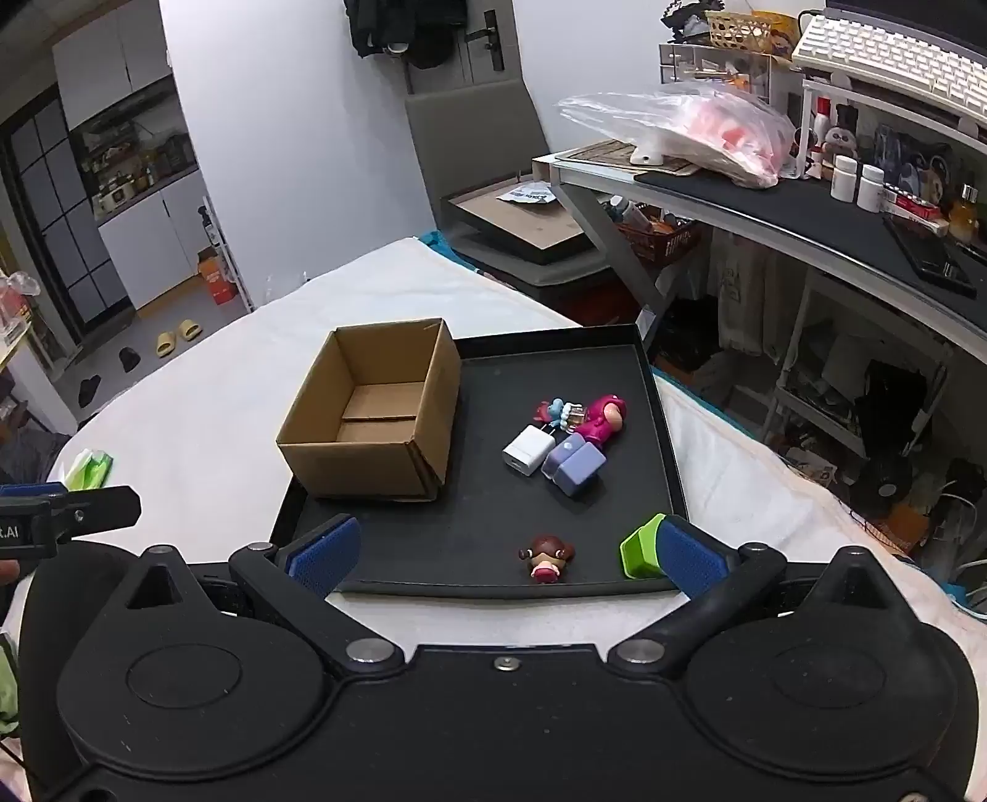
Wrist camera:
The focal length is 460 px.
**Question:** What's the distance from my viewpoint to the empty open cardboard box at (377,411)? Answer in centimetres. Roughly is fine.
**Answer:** about 58 cm

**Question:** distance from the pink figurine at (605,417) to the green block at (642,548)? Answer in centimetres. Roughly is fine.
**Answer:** about 17 cm

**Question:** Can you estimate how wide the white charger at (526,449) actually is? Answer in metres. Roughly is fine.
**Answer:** about 0.05 m

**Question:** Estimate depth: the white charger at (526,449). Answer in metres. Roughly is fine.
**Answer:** about 0.49 m

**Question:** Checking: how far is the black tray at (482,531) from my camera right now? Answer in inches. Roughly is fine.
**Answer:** about 18 in

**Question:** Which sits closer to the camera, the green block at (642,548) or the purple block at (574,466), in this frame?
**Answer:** the green block

